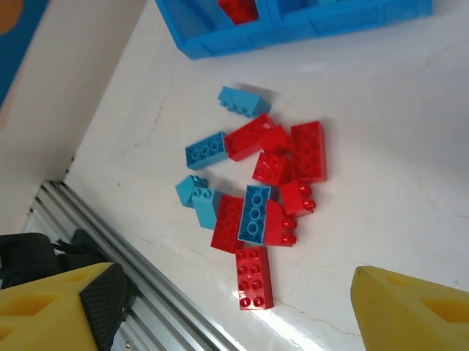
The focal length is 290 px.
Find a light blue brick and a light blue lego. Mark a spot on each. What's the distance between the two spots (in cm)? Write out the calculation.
Light blue brick: at (254, 208), depth ≈ 32.2 cm
Light blue lego: at (207, 151), depth ≈ 37.8 cm
Offset across the image ≈ 8.8 cm
Depth offset = 37.8 - 32.2 = 5.6 cm
Straight-line distance = sqrt(offset across the image^2 + depth offset^2) = sqrt(8.8^2 + 5.6^2) = 10.4 cm
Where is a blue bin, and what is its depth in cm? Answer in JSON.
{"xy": [295, 17], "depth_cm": 31.3}
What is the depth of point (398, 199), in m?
0.268
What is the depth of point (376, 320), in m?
0.078
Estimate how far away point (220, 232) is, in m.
0.340
